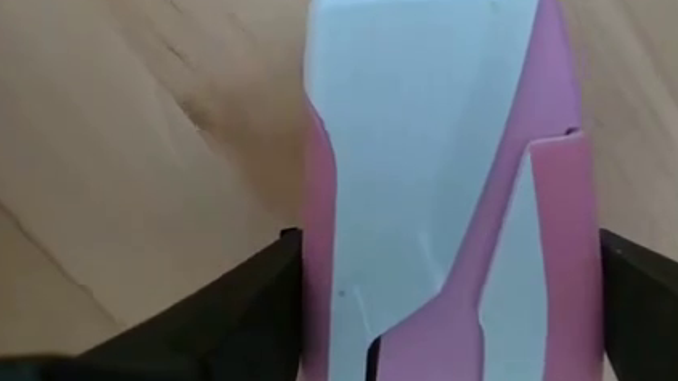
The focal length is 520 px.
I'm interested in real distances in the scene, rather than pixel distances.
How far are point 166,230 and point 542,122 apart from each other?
0.299ft

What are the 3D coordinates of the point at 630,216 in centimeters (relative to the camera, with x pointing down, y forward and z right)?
(0.7, 12.4, 7.4)

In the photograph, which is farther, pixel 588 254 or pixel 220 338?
pixel 588 254

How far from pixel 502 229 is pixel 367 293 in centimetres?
2.5

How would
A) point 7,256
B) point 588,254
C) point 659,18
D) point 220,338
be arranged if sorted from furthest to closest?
point 7,256 > point 659,18 > point 588,254 > point 220,338

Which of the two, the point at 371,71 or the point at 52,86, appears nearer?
the point at 371,71

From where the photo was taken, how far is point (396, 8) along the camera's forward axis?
3.16 inches

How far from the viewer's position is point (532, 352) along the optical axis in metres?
0.089

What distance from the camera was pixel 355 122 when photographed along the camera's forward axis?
0.084 meters

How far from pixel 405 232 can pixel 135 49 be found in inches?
3.03

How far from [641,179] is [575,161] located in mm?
52

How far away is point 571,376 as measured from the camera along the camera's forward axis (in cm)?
8.9

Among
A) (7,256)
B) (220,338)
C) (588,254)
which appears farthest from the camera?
(7,256)

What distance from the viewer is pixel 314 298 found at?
0.093m

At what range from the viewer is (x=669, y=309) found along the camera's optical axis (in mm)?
72

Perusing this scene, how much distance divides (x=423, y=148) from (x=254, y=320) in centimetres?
3.6

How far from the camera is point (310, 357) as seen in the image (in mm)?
95

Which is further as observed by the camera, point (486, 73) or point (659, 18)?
point (659, 18)

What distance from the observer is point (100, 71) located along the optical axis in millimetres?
123

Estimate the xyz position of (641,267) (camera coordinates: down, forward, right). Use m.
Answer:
(0.013, 0.081, 0.050)

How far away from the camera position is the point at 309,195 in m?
0.090

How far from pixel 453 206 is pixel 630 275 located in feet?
0.105

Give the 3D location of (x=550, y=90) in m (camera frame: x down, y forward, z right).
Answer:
(-0.016, 0.081, 0.035)
